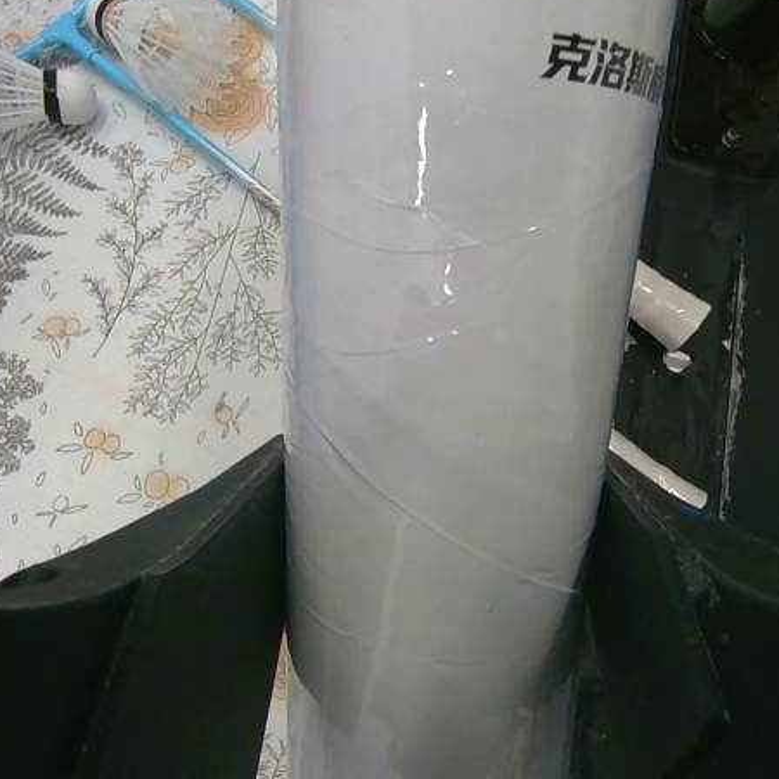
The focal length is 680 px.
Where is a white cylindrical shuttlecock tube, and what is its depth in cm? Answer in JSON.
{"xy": [471, 94], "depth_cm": 8.2}
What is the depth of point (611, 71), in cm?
8.6
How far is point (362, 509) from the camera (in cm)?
10.0
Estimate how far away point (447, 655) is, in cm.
10.2
